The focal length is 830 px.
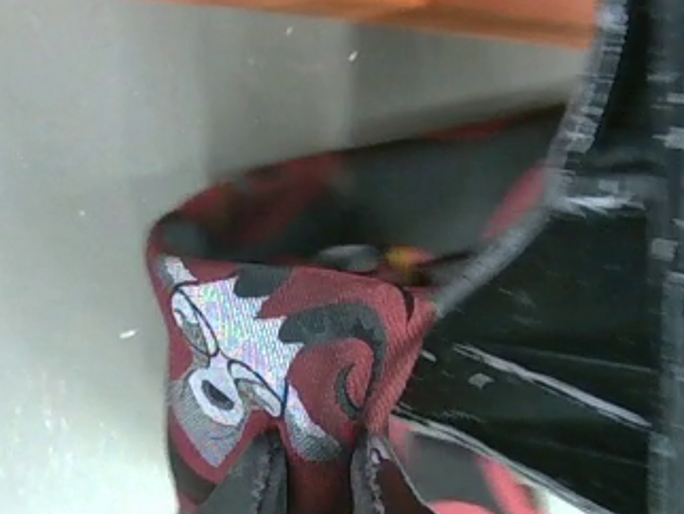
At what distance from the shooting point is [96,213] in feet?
0.67

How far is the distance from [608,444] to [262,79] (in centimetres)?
12.2

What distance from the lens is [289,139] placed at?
8.64 inches

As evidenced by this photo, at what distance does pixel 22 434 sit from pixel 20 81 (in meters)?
0.09

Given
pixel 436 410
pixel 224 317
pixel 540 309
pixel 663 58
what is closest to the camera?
pixel 663 58

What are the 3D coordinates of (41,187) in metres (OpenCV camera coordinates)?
(-0.072, -0.016, 0.200)

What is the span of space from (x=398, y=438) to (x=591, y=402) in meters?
0.05

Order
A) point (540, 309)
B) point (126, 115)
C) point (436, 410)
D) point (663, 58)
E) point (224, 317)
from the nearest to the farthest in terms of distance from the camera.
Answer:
point (663, 58) → point (224, 317) → point (540, 309) → point (436, 410) → point (126, 115)

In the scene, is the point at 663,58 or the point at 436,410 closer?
the point at 663,58

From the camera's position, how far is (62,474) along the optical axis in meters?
0.21

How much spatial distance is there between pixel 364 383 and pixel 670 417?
47mm

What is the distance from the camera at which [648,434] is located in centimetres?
14.4

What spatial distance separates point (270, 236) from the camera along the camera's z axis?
207 mm

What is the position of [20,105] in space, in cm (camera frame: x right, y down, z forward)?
(-7.5, -3.5, 19.5)

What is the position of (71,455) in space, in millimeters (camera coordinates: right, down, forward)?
(-72, 53, 214)

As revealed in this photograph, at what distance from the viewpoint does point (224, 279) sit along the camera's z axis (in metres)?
0.14

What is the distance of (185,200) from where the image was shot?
0.21 metres

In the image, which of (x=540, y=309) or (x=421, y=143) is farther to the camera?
(x=421, y=143)

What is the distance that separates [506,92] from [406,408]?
3.96 inches

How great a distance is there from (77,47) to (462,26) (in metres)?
0.09

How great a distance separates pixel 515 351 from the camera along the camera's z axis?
0.530ft

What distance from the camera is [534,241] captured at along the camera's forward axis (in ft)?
0.48

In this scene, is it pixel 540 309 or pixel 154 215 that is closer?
pixel 540 309
